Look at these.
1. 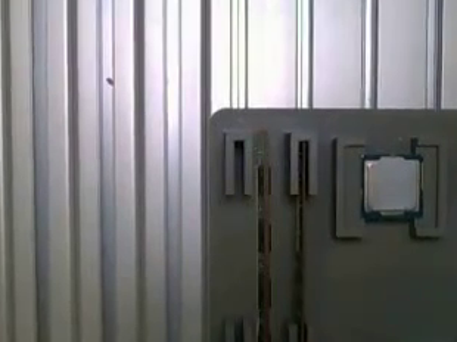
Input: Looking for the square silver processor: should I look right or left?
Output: right
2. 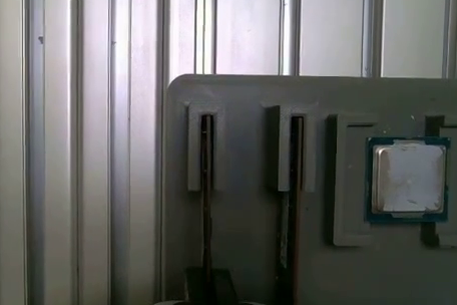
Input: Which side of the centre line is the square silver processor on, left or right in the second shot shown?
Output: right
